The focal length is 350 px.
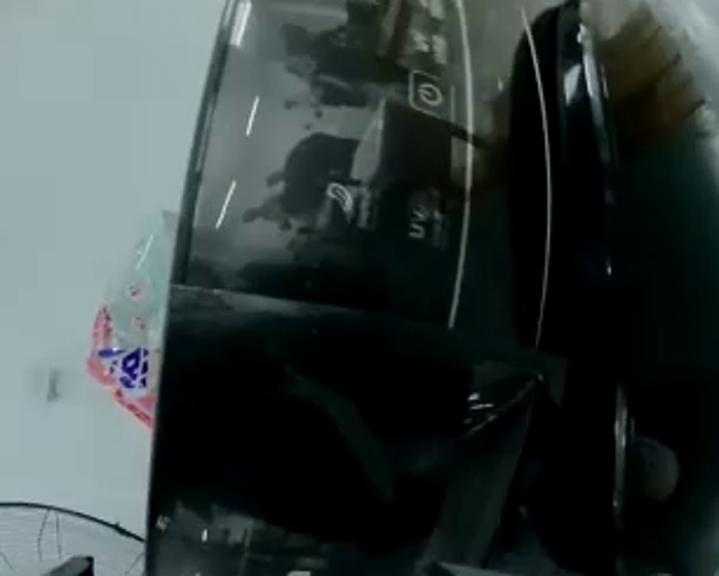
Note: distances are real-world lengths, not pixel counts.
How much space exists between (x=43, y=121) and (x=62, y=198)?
0.257 m

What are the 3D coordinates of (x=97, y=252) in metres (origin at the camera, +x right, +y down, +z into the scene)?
(-0.637, -0.128, 0.754)

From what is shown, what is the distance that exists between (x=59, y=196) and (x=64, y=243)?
13.2cm

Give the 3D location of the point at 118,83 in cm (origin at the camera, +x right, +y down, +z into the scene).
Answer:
(-61.1, -62.6, 84.2)

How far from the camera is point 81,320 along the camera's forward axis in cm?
70.9

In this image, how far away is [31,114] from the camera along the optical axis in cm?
72.6

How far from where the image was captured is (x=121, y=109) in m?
0.833

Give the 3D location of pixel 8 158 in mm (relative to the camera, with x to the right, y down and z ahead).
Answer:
(-884, -435, 682)

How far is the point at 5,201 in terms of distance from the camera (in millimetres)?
666

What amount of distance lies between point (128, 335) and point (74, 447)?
0.690 m

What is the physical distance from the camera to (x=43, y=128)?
73.6 centimetres

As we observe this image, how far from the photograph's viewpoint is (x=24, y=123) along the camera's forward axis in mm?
714

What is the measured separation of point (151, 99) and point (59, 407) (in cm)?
88.0

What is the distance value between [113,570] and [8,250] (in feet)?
2.939

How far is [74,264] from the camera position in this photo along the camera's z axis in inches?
28.47

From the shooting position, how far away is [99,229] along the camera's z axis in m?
0.766

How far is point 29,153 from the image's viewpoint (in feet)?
2.330
